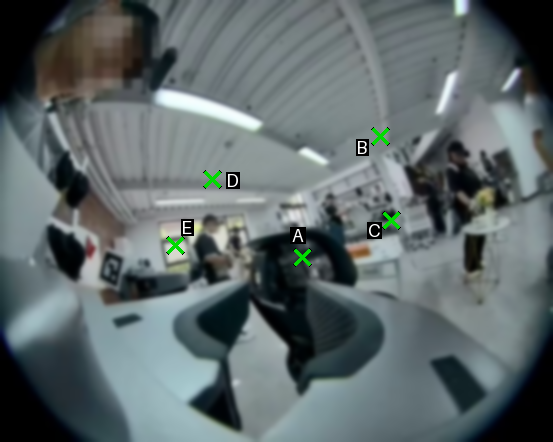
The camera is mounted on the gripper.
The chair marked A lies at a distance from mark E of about 5.4 m.
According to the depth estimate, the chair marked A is 0.3 m from the camera.
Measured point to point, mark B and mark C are 2.4 m apart.
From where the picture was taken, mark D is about 3.1 m away.
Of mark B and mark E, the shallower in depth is mark B.
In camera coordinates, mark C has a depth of 3.0 m.
